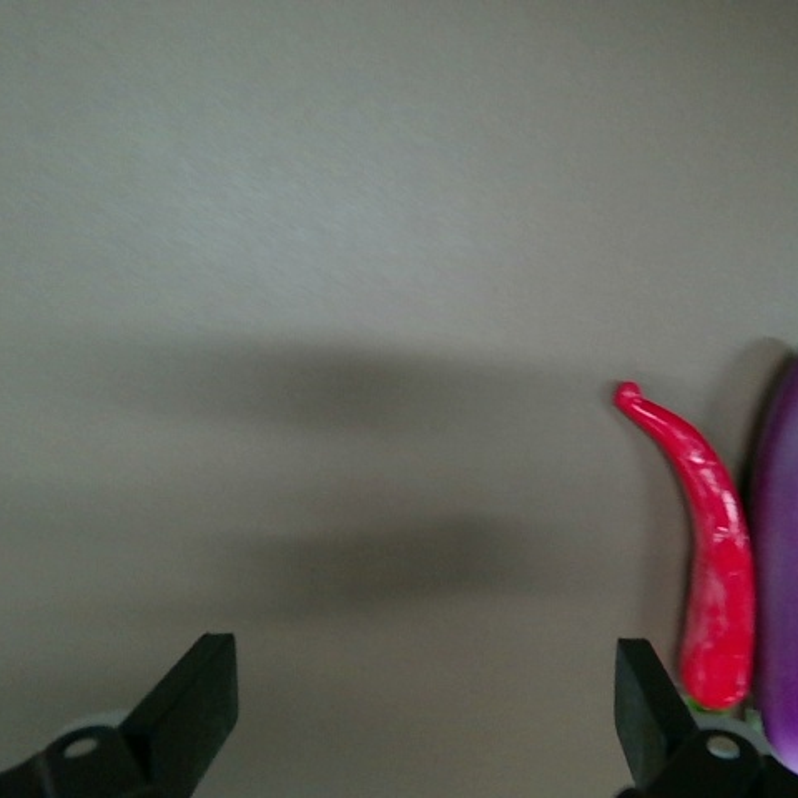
(1) How far the fingers are from the red chili pepper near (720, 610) (centimetres)? Use a full sentence.
Solution: The red chili pepper lies roughly 17.8 centimeters from the fingertips.
